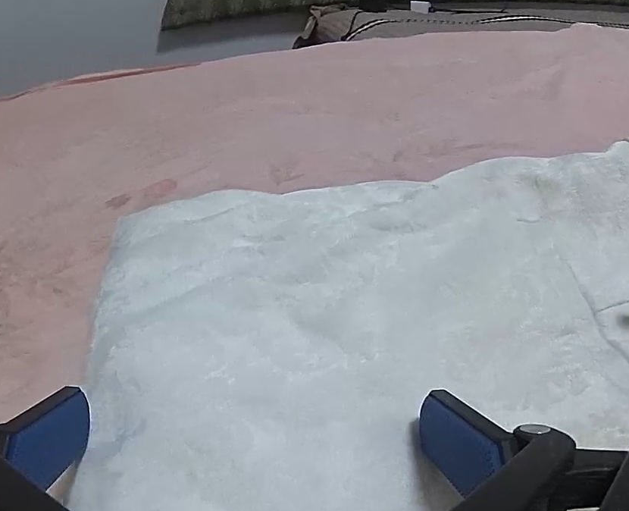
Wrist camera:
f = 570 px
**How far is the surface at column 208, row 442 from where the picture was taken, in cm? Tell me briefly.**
It's about 14.6 cm away.

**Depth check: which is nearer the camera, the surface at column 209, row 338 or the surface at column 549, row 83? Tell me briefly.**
The surface at column 209, row 338, it seems.

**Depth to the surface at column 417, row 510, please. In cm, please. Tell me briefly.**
Estimated at 12.8 cm.

